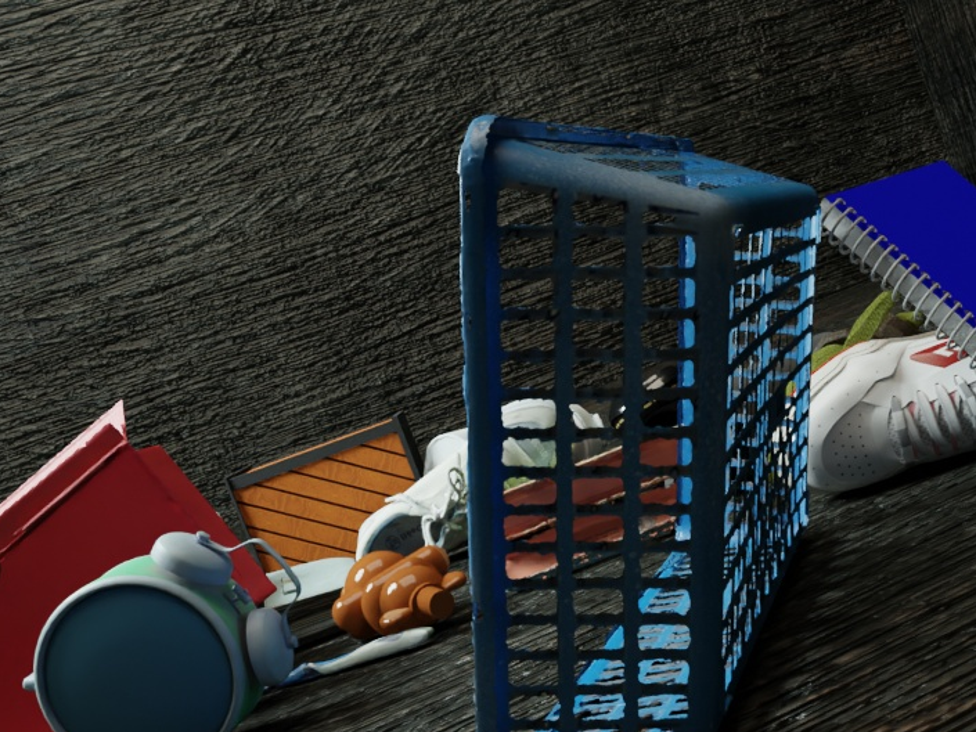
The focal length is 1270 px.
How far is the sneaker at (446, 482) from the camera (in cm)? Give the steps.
Edge pixels: (359, 555), (546, 399)
Real size across the view ≈ 21.8 cm
Size in pixels = √((546 - 359)² + (555 - 399)²) = 244 px
Distance from the camera = focal length · real size / size in pixels = 1270 · 21.8 / 244 = 113.5 cm
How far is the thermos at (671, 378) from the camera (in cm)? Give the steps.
Edge pixels: (645, 409), (847, 332)
Real size across the view ≈ 18.0 cm
Size in pixels = √((847 - 645)² + (409 - 332)²) = 216 px
Distance from the camera = focal length · real size / size in pixels = 1270 · 18.0 / 216 = 105.8 cm
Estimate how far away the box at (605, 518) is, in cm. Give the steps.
Edge pixels: (503, 532), (689, 477)
Real size across the view ≈ 14.1 cm
Size in pixels = √((689 - 503)² + (532 - 477)²) = 194 px
Distance from the camera = focal length · real size / size in pixels = 1270 · 14.1 / 194 = 92.3 cm
